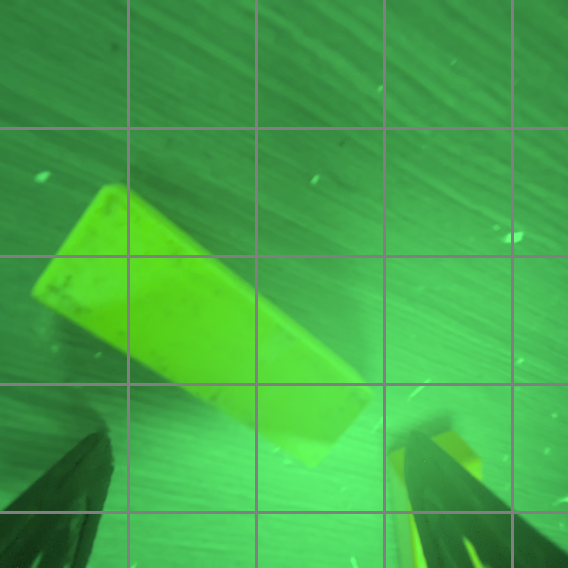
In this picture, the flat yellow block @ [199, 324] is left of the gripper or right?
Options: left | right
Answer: left
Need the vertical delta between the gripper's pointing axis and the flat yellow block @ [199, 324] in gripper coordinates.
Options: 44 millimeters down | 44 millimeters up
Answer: 44 millimeters up
